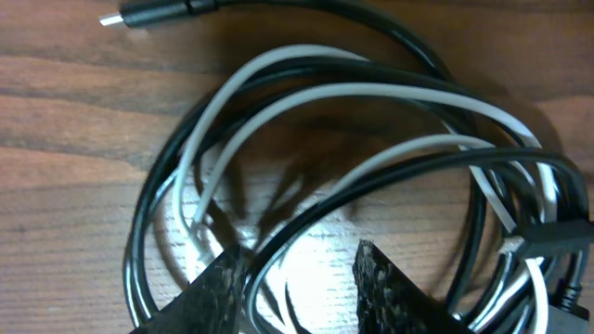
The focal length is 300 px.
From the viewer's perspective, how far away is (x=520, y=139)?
0.092 meters

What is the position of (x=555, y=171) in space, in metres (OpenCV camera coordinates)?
(0.082, 0.002, 0.093)

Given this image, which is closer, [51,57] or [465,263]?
[51,57]

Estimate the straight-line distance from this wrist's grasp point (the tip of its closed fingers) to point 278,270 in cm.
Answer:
2.2

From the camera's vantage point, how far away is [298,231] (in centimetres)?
9.6

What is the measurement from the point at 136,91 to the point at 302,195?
0.211 feet

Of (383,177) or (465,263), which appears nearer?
(383,177)

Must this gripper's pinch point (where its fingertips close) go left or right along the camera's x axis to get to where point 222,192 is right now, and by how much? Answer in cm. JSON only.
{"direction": "left", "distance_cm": 2.5}

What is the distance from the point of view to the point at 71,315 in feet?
0.398

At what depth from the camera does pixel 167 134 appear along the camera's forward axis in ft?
0.329

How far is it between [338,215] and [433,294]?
0.180ft

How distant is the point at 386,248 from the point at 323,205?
0.039 meters

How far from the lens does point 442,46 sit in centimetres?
9.4

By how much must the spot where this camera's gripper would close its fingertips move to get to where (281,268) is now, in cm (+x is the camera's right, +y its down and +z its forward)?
(-0.5, 0.4, 2.0)

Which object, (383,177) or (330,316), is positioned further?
(330,316)

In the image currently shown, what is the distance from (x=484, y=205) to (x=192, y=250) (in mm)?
109

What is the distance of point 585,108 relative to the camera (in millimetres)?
101

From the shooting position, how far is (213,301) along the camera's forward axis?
0.236 feet

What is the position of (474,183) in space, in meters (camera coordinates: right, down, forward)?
(0.064, 0.006, 0.107)

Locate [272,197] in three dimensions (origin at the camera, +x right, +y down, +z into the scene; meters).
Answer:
(-0.008, 0.011, 0.108)

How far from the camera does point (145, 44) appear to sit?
9.2 cm

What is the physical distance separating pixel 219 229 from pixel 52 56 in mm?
77

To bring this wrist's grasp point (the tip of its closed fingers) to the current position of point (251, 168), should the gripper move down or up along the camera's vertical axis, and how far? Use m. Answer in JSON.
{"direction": "up", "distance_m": 0.034}

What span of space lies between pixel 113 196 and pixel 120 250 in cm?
2.2

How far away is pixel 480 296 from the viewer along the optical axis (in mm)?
123
